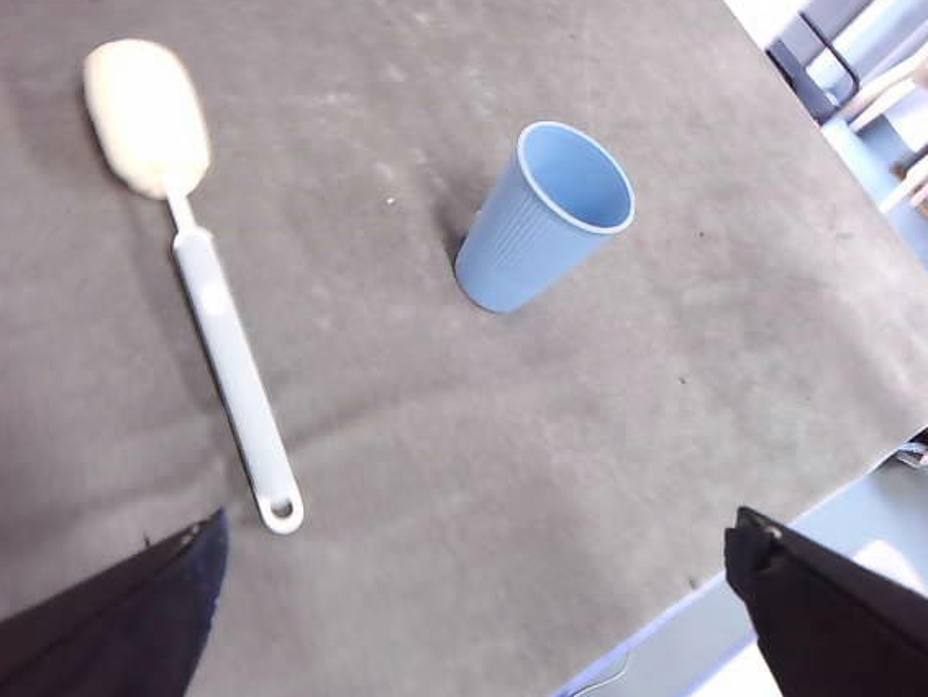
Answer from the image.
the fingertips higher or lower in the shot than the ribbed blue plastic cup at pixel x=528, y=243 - lower
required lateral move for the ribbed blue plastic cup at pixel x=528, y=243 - right
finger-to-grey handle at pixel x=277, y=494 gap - 0.25 m
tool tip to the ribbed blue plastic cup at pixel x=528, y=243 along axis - 0.31 m
